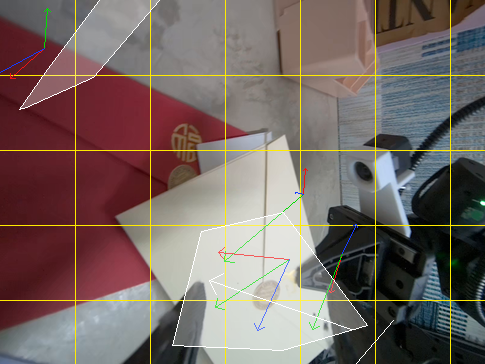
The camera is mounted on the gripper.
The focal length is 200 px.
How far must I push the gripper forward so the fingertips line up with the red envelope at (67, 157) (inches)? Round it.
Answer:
1 in
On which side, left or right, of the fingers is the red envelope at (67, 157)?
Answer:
left
